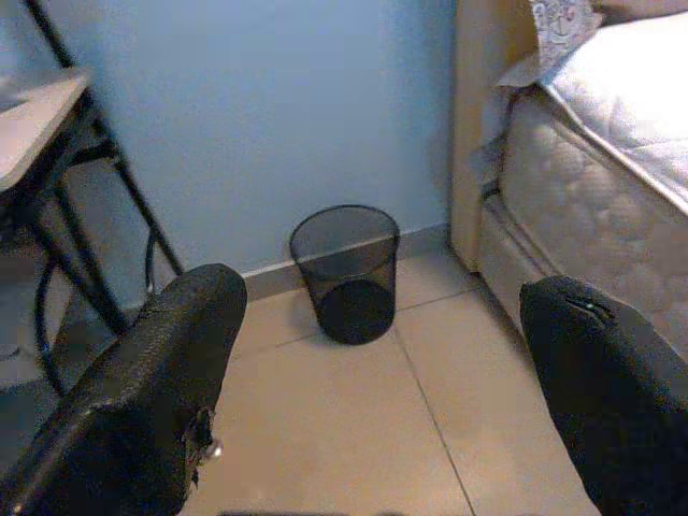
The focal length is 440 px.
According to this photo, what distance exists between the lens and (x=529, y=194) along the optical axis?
79.6 centimetres

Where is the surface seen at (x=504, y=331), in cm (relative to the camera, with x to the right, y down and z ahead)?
(35.8, 16.4, 100.6)

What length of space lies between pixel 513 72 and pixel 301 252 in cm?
62.6

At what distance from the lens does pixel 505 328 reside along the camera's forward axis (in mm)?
1013

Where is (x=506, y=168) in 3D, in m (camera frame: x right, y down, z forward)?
(0.308, -0.179, 0.853)

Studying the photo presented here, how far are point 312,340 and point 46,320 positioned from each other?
549mm

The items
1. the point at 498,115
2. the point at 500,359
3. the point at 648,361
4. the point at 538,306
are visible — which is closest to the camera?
the point at 648,361

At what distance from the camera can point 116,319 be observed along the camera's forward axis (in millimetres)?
692

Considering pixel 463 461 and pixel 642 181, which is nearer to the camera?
pixel 642 181

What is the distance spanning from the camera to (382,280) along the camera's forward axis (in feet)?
3.108

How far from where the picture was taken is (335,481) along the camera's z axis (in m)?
0.837

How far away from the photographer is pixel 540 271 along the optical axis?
819 mm

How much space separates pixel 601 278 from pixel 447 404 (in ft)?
1.338

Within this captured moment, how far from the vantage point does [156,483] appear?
64mm

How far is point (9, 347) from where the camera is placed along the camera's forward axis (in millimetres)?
762

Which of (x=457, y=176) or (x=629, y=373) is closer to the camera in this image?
(x=629, y=373)

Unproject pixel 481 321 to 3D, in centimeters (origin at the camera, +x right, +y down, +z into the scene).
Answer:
(31.2, 14.6, 103.7)

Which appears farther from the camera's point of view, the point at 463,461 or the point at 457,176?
the point at 457,176

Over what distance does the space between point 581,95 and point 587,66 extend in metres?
0.060

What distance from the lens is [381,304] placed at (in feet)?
3.232

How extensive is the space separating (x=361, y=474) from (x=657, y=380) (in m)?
0.871

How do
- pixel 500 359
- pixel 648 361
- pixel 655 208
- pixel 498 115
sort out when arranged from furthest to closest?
pixel 500 359
pixel 498 115
pixel 655 208
pixel 648 361

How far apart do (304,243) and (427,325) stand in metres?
0.360
